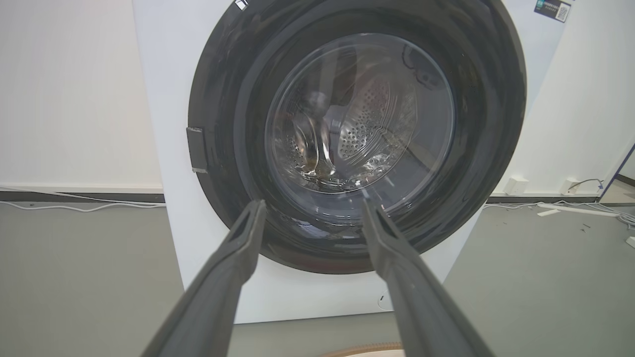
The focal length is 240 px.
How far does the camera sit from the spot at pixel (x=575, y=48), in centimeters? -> 71.3 centimeters
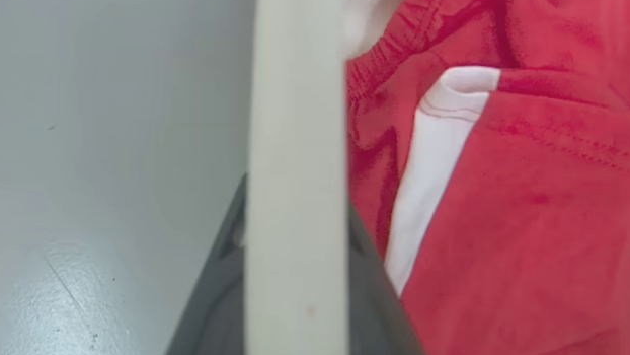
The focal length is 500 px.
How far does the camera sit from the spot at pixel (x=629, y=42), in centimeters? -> 19.8 centimeters
